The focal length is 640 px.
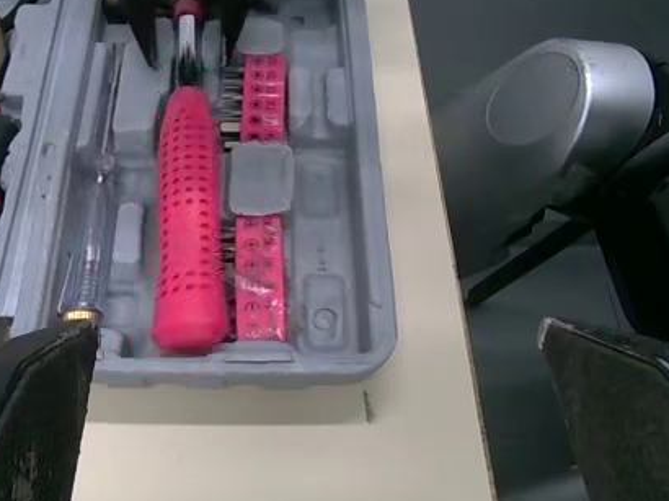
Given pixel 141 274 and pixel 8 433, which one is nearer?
pixel 8 433

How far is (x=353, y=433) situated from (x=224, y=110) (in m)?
0.130

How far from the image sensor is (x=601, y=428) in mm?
88

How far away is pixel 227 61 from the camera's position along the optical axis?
260 millimetres

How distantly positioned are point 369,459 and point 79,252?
0.118m

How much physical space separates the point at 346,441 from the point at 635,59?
269mm

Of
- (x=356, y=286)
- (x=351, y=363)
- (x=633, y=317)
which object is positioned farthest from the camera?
(x=633, y=317)

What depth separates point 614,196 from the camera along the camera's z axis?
1.120ft

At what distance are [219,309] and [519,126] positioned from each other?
0.234 m

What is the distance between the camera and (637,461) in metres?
0.079

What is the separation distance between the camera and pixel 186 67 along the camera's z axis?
0.825 ft

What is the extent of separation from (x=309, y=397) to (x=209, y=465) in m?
0.038

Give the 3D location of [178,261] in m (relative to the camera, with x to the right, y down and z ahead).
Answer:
(-0.049, 0.004, 0.200)

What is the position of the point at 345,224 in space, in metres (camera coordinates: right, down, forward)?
(0.003, -0.009, 0.235)

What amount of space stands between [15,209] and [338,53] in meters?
0.143

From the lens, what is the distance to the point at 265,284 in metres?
0.212

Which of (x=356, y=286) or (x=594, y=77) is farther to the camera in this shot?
(x=594, y=77)

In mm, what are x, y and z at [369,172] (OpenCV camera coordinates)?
(12, -28, 238)

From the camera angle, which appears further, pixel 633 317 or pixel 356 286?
pixel 633 317

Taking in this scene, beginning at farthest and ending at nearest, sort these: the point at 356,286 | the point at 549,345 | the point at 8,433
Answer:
the point at 356,286 > the point at 549,345 > the point at 8,433

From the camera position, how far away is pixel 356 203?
235mm

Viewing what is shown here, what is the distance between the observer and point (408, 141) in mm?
263

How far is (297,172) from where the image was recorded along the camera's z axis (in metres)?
0.242
